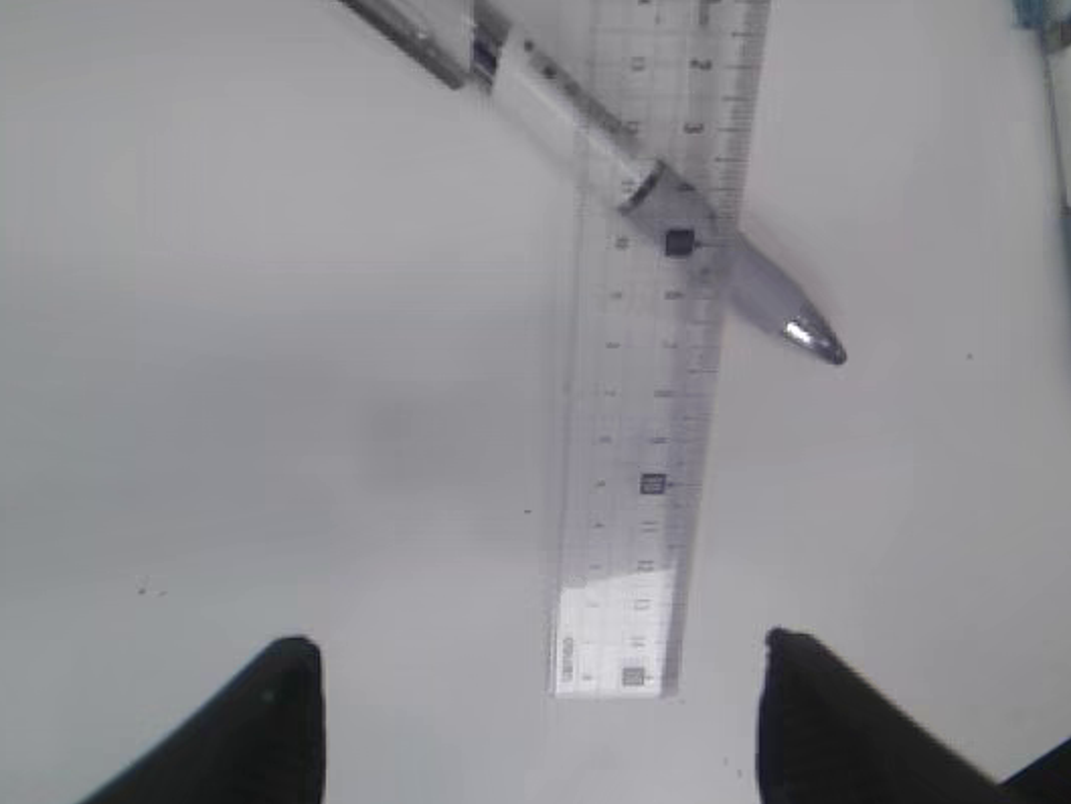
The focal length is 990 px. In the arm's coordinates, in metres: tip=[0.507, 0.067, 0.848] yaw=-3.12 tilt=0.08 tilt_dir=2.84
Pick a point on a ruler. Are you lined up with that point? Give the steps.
Ruler: pixel (675, 61)
Where the gripper would land: (508, 439)
Gap right in the picture ≈ 0.030 m
Gap up in the picture ≈ 0.071 m
Picture right, in the arm's axes = (cos(yaw), sin(yaw)) = (cos(-3.12), sin(-3.12)) = (-1.000, -0.022)
Picture up, in the arm's axes = (-sin(yaw), cos(yaw)) = (0.022, -1.000)
Move = gap right × picture right + gap up × picture up = 0.030 × (-1.000, -0.022) + 0.071 × (0.022, -1.000) = (-0.028, -0.072) m
New position = tip + move = (0.507, 0.067) + (-0.028, -0.072) = (0.479, -0.005) m
Distance to move = √((-0.028)² + (-0.072)²) = 0.077 m
Lined up (within 0.02 m)? 0.077 ≥ 0.02, so no
